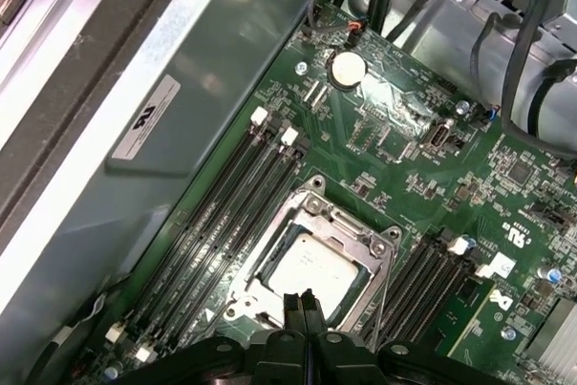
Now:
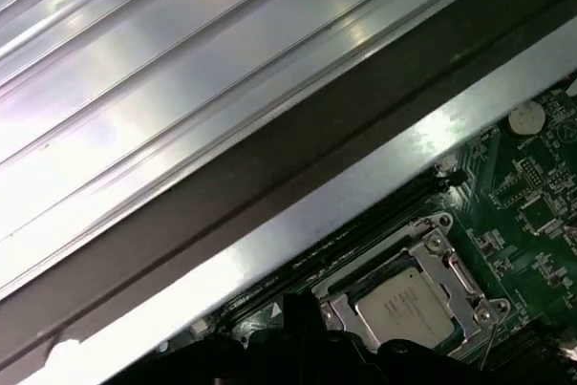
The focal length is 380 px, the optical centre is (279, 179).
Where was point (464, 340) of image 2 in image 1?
[371, 275]
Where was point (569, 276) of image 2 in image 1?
[440, 185]
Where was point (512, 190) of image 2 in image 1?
[364, 133]
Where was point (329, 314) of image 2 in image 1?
[250, 301]
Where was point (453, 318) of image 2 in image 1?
[354, 261]
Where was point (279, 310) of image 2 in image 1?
[211, 313]
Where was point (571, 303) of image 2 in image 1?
[450, 206]
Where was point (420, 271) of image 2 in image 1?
[310, 234]
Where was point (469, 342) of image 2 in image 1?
[376, 275]
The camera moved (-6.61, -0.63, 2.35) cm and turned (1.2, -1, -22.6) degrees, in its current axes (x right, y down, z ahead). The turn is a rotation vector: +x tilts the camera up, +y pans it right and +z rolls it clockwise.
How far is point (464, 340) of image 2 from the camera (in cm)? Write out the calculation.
Match in image 1: (371, 275)
Lens distortion: small
With the camera's turn undone = (371, 275) rotated by (-1.2, 1, 22.6) degrees = (332, 313)
Shift in x = 332 - 464 = -132 px
Pixels from centre = 332 - 279 = 53 px
Depth = (focal length × move right - pixels from centre × move ahead) / shift = (380 × (-6.61) - 53 × 2.35) / (-132) = (-2511.8 - 124.55) / (-132) = -2636.35 / (-132) = 20.0 cm
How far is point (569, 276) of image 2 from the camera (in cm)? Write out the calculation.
Match in image 1: (440, 185)
Lens distortion: small
With the camera's turn undone = (440, 185) rotated by (-1.2, 1, 22.6) degrees = (432, 256)
Shift in x = 432 - 569 = -137 px
Pixels from centre = 432 - 279 = 153 px
Depth = (focal length × move right - pixels from centre × move ahead) / shift = (380 × (-6.61) - 153 × 2.35) / (-137) = (-2511.8 - 359.55) / (-137) = -2871.35 / (-137) = 21.0 cm
